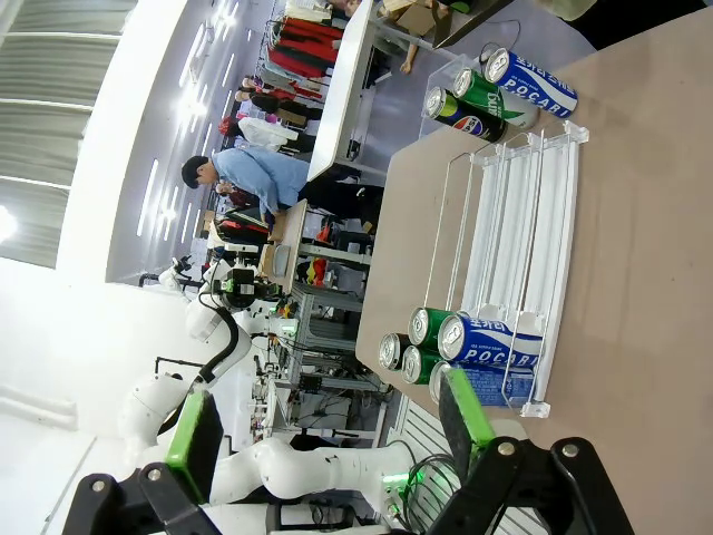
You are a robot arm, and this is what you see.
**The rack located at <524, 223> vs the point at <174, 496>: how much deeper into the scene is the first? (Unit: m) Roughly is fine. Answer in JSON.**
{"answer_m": 0.5}

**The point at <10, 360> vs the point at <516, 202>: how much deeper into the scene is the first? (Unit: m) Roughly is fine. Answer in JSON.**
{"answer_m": 2.3}

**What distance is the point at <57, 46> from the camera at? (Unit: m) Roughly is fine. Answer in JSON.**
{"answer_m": 2.8}

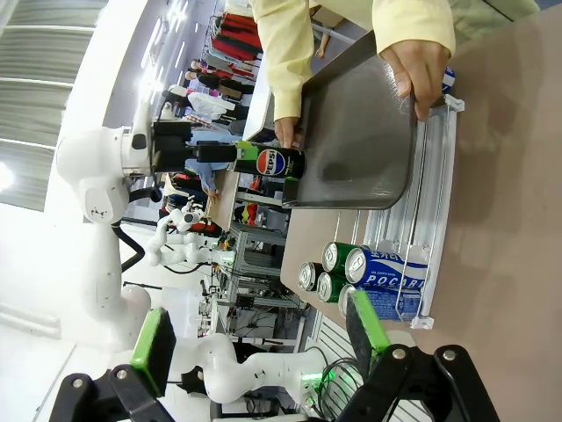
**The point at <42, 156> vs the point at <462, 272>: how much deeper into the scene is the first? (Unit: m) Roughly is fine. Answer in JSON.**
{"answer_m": 2.6}

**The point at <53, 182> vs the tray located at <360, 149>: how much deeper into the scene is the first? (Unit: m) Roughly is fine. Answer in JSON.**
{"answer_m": 2.6}

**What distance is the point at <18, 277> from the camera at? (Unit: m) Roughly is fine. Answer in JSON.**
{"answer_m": 3.0}

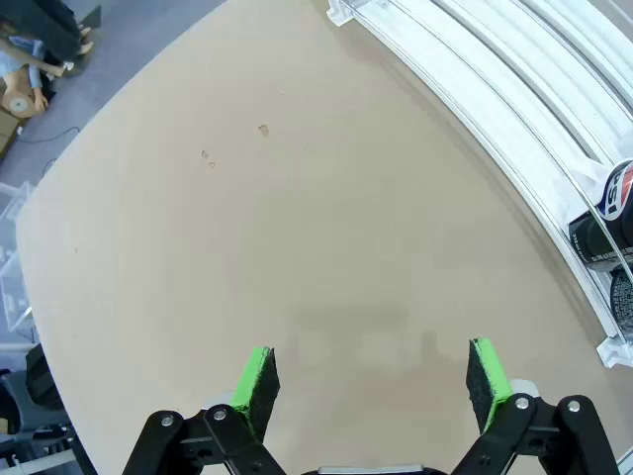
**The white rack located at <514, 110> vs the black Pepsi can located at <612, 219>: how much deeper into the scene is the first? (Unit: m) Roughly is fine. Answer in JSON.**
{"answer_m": 0.1}

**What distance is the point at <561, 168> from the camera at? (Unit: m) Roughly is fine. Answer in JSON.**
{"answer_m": 0.2}

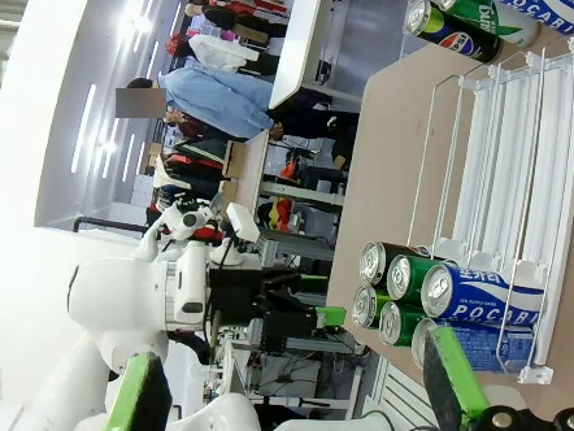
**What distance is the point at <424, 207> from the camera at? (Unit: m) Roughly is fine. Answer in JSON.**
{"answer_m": 0.8}

